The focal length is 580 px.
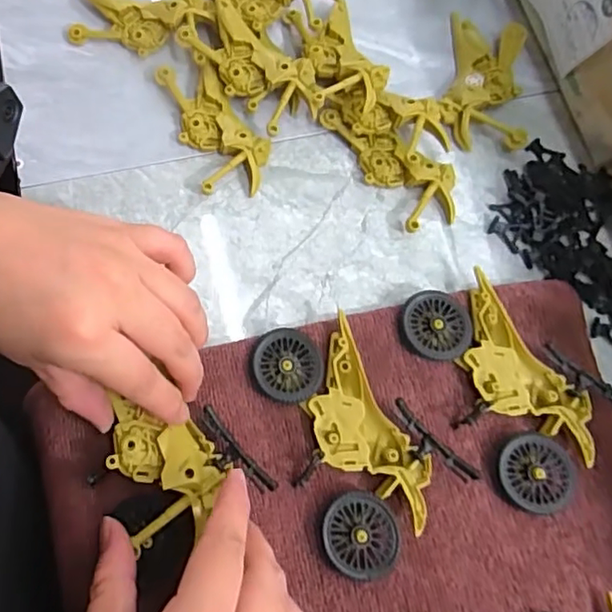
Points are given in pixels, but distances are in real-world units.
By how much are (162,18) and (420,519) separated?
0.319m

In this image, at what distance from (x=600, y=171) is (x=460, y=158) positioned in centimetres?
8.4

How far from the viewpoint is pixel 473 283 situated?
0.366m

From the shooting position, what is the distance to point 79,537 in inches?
10.97

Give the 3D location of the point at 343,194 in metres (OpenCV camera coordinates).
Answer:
(0.021, -0.071, 0.360)

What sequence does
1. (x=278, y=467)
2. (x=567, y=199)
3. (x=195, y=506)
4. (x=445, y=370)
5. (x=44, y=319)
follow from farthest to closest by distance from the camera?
(x=567, y=199)
(x=445, y=370)
(x=278, y=467)
(x=195, y=506)
(x=44, y=319)

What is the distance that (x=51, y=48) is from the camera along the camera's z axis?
1.093 ft

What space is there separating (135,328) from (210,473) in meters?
0.087

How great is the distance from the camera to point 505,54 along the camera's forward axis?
1.303 feet

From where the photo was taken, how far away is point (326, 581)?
0.307m

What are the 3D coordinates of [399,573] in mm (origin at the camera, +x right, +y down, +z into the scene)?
(40, 126, 317)

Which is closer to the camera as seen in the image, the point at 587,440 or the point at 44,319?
the point at 44,319

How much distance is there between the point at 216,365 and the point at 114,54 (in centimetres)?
21.3

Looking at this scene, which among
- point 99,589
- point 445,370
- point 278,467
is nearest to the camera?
point 99,589

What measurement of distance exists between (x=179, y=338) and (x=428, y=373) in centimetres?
15.0

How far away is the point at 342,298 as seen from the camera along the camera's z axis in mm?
346

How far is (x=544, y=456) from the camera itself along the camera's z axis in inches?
13.34

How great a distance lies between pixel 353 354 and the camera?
1.066 feet

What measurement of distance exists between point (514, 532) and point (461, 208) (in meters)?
0.176

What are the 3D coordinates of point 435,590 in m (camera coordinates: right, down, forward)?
(0.056, 0.132, 0.320)

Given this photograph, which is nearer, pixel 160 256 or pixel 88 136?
pixel 160 256

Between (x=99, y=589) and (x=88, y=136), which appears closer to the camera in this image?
(x=99, y=589)

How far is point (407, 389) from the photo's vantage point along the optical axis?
1.111ft
